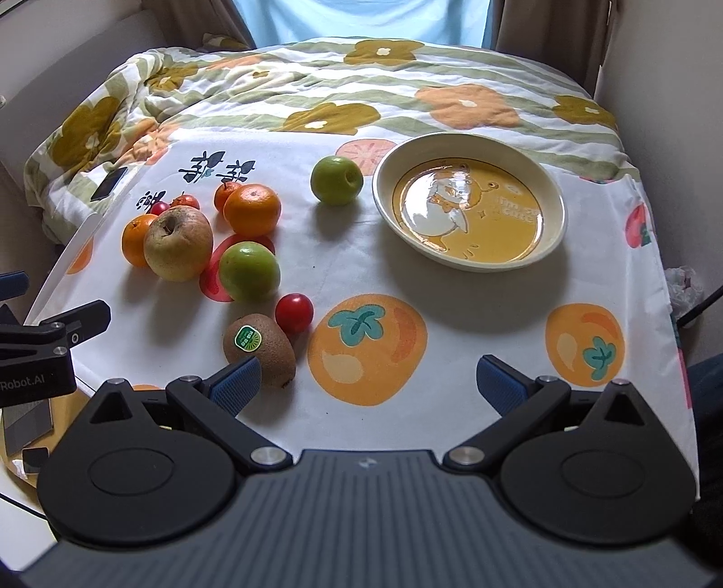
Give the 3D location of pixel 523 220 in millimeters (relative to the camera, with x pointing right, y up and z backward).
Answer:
(165, 60, -322)

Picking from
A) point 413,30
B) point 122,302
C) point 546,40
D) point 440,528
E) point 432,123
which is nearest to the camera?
point 440,528

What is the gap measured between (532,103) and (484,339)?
892 mm

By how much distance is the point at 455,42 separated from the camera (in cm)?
128.6

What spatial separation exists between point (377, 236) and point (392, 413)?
16.9 centimetres

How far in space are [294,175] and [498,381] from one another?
351 mm

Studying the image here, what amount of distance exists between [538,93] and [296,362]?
1.07 m

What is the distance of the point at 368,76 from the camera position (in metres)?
0.93

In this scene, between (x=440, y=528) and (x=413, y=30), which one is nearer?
(x=440, y=528)

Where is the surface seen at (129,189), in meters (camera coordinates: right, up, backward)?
(-0.356, 0.133, -0.403)

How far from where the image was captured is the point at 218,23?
1274 mm

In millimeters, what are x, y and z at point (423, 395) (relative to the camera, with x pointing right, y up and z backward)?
(44, -89, -241)

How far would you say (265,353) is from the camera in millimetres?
230

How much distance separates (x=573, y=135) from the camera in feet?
2.33

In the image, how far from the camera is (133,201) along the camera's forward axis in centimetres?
39.8

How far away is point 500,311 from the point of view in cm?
27.5

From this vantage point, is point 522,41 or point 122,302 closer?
point 122,302

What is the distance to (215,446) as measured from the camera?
0.06m

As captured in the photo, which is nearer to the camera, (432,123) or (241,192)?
(241,192)

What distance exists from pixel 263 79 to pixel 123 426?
3.914 feet

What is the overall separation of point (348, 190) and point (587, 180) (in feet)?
1.05

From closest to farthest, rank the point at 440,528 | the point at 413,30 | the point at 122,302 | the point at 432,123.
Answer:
the point at 440,528
the point at 122,302
the point at 432,123
the point at 413,30

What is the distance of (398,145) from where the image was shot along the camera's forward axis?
351 mm
